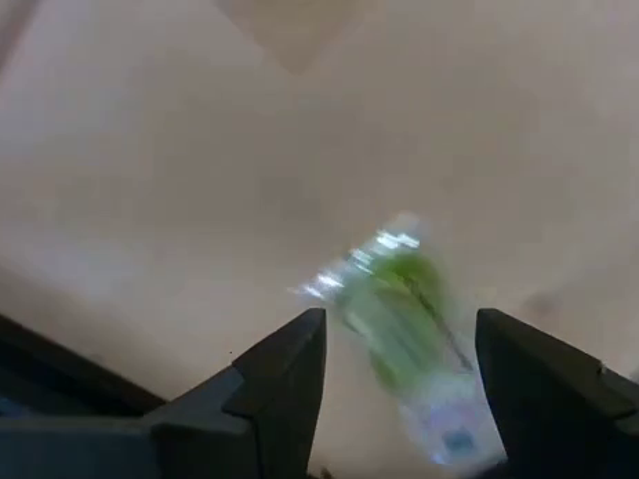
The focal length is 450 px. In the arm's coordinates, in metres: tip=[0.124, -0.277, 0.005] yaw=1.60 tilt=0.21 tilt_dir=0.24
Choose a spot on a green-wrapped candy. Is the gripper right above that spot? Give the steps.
Green-wrapped candy: pixel (399, 311)
Where the gripper would land: (400, 280)
Offset right in the picture ≈ 0.000 m
Offset up in the picture ≈ -0.011 m
Picture right, in the arm's axes = (cos(yaw), sin(yaw)) = (cos(1.60), sin(1.60)) = (-0.029, 1.000)
Picture up, in the arm's axes = (-sin(yaw), cos(yaw)) = (-1.000, -0.029)
Move = offset right × picture right + offset up × picture up = 0.000 × (-0.029, 1.000) + (-0.011) × (-1.000, -0.029) = (0.011, 0.000) m
New position = tip + move = (0.124, -0.277) + (0.011, 0.000) = (0.135, -0.277) m
Distance to move = √(0.011² + 0.000²) = 0.011 m
Lined up (within 0.02 m)? 0.011 < 0.02, so yes
